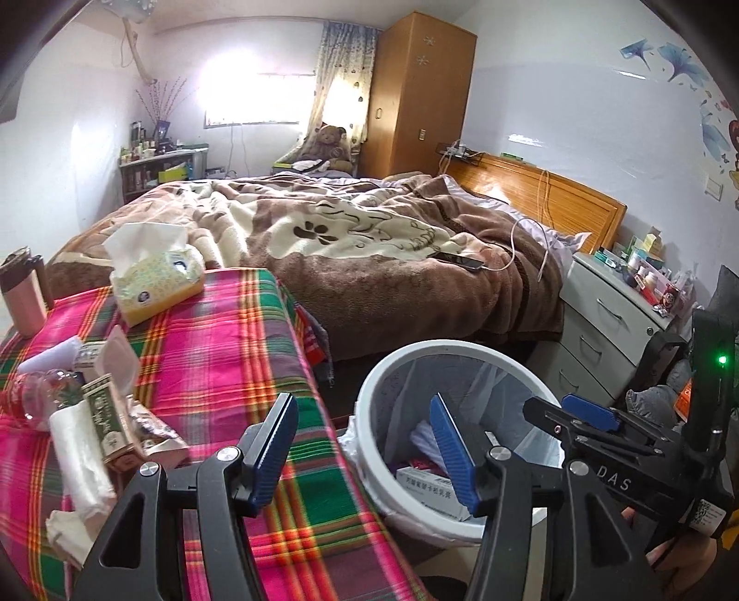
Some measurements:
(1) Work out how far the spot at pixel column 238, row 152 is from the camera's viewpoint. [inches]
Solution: 79.2 inches
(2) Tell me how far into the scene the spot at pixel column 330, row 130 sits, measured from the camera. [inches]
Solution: 80.2 inches
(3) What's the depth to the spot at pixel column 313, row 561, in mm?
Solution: 135 millimeters
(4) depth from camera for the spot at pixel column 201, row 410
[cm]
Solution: 21.4 centimeters
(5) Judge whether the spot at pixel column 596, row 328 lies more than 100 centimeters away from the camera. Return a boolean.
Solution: False
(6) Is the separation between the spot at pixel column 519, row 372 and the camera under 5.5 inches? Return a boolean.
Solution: False
